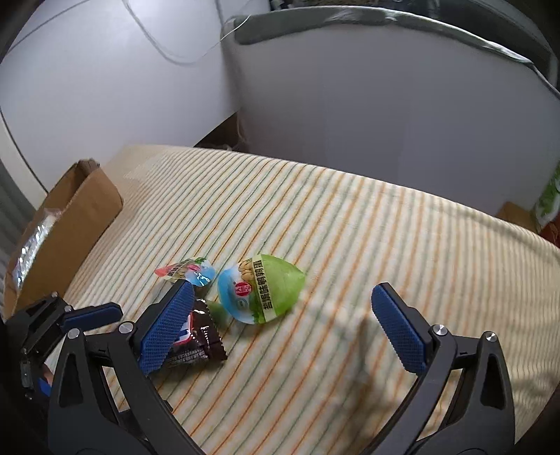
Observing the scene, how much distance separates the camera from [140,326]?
6.3cm

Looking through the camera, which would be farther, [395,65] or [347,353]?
[395,65]

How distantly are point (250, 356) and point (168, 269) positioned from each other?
8.0cm

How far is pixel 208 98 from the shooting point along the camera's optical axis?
52.3cm

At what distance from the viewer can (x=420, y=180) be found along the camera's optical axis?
0.553m

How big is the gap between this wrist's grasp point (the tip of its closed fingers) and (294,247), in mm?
27

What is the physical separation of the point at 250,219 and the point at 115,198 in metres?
0.176

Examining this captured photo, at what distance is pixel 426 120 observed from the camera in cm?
41.1

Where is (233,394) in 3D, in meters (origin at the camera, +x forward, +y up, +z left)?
(0.091, -0.098, 0.027)

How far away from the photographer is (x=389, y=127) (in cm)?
48.6

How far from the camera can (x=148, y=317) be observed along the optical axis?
0.225ft

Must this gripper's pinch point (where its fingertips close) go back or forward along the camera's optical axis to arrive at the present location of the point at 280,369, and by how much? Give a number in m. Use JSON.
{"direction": "back", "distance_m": 0.030}

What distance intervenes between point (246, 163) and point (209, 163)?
4.8 centimetres

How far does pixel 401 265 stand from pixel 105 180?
0.961 ft

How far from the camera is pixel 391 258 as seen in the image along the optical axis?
0.426 ft

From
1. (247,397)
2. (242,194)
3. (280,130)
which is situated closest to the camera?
(247,397)

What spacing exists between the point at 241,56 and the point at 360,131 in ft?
1.363

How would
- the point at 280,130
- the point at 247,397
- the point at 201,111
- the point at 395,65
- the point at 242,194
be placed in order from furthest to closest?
the point at 280,130 > the point at 201,111 > the point at 395,65 > the point at 242,194 > the point at 247,397

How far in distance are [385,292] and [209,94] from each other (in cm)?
64.1

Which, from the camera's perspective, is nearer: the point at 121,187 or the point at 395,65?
the point at 121,187

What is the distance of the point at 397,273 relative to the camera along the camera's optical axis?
0.122m

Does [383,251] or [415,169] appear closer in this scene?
[383,251]

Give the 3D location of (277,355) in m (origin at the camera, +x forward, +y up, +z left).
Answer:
(0.105, -0.075, 0.002)

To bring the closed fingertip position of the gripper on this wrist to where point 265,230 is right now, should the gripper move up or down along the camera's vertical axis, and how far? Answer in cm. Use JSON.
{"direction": "up", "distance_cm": 3.0}

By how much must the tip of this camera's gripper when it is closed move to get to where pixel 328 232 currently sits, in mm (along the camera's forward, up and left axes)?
(22, 29, -33)

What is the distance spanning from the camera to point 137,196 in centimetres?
22.0

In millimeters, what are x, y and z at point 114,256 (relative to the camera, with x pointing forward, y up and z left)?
(167, -35, 166)
